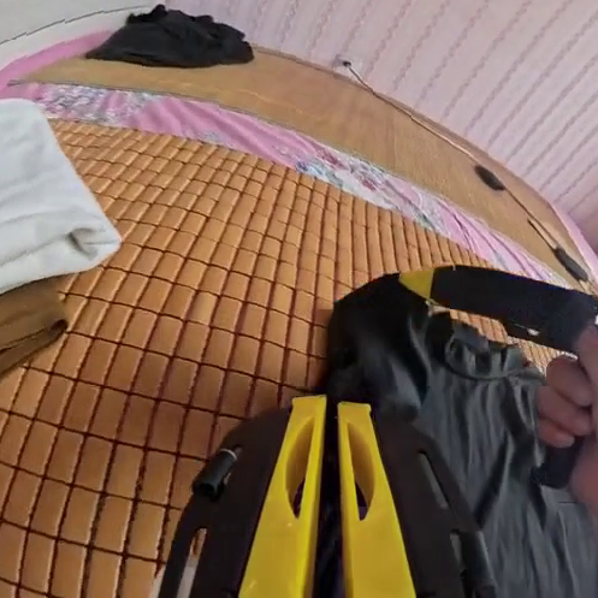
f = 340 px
### Could you figure out which of the point at <407, 111> and the point at <197, 212> is farther away? Reply in plain English.
Of the point at <407, 111> and the point at <197, 212>, the more distant from the viewpoint is the point at <407, 111>.

### The point at <573, 199> vs the point at <347, 271>: is the first one farther from the camera?
Yes

### From the camera, how far is the point at <219, 421>, in m? Reply in plain English.
The point at <219, 421> sits 0.259 metres from the camera.

### Compute the depth of the point at <265, 584> in camera coordinates. Answer in m. Reply in plain English.
Looking through the camera, the point at <265, 584> is about 0.051 metres away.

### In this image, is the point at <473, 344> over 0.28 metres away from the camera?
Yes

